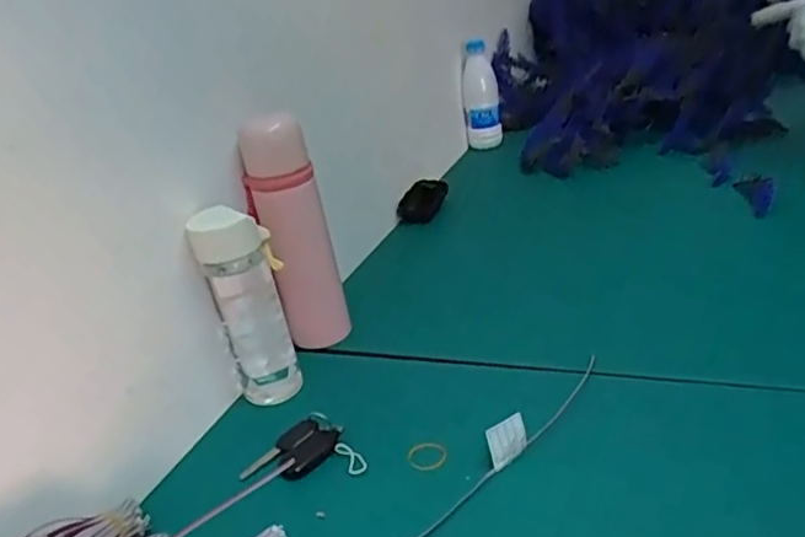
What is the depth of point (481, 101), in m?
1.194
